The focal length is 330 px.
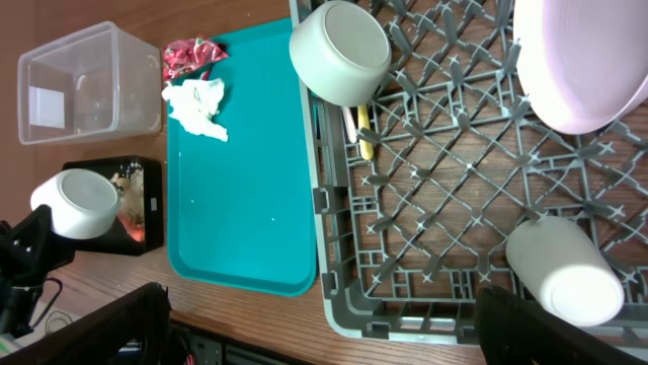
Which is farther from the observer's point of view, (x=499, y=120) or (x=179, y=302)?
(x=179, y=302)

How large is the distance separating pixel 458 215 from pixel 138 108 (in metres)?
0.55

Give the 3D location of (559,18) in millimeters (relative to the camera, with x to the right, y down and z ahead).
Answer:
(212, -144, 289)

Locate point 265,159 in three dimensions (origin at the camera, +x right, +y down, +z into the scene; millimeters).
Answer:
(-87, -34, 517)

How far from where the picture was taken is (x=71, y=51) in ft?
2.10

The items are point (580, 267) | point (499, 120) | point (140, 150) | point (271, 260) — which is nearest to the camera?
point (580, 267)

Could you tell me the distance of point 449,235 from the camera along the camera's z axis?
39.1 cm

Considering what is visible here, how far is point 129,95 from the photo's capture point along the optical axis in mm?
556

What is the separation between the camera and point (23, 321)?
488 millimetres

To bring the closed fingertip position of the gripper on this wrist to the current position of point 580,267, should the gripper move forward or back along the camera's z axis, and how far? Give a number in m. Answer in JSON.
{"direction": "forward", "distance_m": 0.158}

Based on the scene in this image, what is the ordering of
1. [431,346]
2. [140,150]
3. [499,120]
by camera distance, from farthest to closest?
[140,150]
[431,346]
[499,120]

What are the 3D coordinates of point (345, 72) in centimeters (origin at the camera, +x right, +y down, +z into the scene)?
(2.5, -11.1, 33.6)

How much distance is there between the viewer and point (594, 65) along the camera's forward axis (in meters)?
0.26

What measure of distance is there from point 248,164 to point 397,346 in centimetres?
34.1

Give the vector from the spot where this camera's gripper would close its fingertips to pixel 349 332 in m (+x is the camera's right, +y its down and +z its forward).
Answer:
(0.031, 0.127, 0.256)

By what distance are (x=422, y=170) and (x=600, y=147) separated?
169 millimetres

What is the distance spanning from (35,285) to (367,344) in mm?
489

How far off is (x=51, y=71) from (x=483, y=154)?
878 millimetres

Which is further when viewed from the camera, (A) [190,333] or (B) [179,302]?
(B) [179,302]

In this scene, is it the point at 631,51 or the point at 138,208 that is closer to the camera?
the point at 631,51

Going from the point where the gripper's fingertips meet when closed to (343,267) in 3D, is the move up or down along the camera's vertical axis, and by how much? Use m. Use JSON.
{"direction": "down", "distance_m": 0.069}

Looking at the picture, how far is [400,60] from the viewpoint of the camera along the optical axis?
1.357 ft

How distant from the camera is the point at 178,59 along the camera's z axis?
575 mm

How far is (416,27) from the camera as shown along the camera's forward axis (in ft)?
1.34

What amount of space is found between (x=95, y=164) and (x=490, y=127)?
2.479 ft

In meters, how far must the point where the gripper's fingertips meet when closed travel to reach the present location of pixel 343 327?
0.29

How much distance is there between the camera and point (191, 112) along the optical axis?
55.1 centimetres
